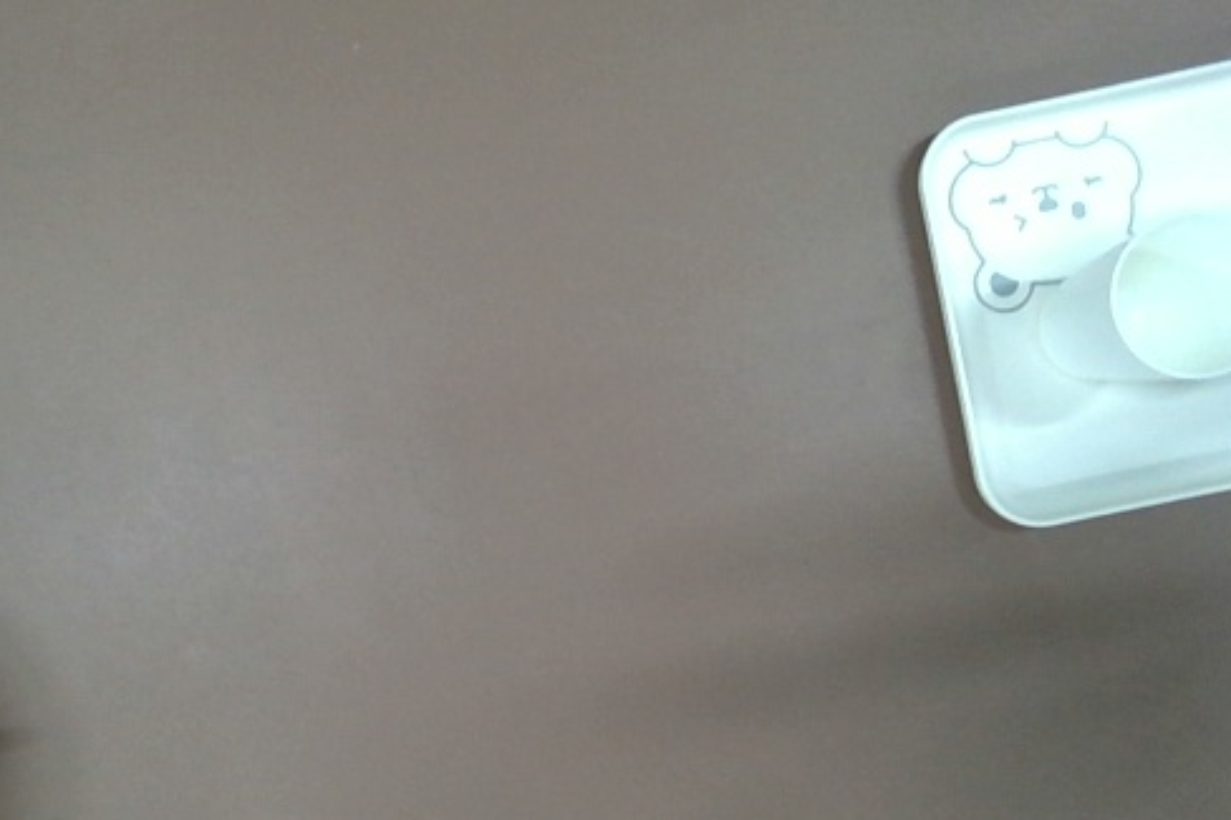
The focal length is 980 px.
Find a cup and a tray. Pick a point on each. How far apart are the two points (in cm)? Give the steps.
Cup: at (1176, 304), depth ≈ 44.6 cm
Tray: at (1032, 190), depth ≈ 52.1 cm
Difference in the image plane ≈ 8.2 cm
Depth difference = 52.1 − 44.6 = 7.5 cm
Distance = √(difference in the image plane² + depth difference²) = √(8.2² + 7.5²) = 11.1 cm
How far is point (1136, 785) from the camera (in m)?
0.531
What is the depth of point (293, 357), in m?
0.539
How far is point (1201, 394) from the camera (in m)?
0.521
